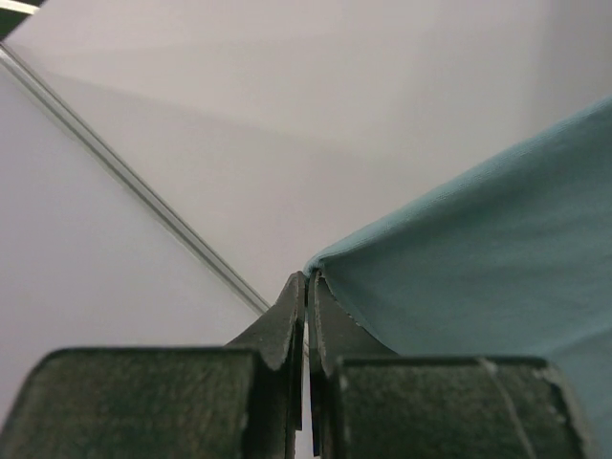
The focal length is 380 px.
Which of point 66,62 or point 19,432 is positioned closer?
point 19,432

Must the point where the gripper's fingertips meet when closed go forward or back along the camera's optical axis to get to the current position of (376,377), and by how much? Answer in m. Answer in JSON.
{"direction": "back", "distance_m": 0.117}

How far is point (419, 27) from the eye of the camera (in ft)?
2.31

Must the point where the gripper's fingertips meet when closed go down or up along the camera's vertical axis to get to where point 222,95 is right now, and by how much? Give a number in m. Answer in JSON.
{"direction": "up", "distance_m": 0.278}

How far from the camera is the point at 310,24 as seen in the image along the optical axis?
67.8 centimetres

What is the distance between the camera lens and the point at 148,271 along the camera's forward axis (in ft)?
2.44

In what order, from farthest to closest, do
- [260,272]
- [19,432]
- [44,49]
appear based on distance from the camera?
[260,272] → [44,49] → [19,432]

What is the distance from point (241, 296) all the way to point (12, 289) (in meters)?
0.43

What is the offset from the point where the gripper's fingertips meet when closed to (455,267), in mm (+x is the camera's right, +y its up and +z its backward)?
(82, -2, -60)

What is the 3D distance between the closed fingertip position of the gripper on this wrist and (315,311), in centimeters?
4.9

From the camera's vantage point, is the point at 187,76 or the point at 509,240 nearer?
the point at 509,240

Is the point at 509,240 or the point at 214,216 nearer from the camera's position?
the point at 509,240

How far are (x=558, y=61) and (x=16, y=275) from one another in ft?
3.58

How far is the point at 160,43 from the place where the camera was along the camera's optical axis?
66.0 cm

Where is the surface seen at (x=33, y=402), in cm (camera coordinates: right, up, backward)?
(-2.4, -1.5, -3.2)

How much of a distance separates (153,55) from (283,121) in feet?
0.85

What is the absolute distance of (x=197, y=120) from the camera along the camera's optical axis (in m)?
0.73

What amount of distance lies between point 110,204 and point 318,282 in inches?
29.01

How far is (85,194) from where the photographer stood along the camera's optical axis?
715 millimetres

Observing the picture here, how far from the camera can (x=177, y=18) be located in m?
0.65

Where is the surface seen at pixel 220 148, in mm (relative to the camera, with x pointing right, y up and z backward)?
(-184, 167, -757)

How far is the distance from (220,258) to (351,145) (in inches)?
15.27

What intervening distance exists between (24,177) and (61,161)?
7.2 centimetres

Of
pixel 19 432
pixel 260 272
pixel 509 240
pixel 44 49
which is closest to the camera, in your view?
pixel 19 432

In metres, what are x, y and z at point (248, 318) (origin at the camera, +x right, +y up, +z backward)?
(-0.144, -0.200, -0.855)

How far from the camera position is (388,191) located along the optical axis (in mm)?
849

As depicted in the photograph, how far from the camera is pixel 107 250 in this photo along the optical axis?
707 mm
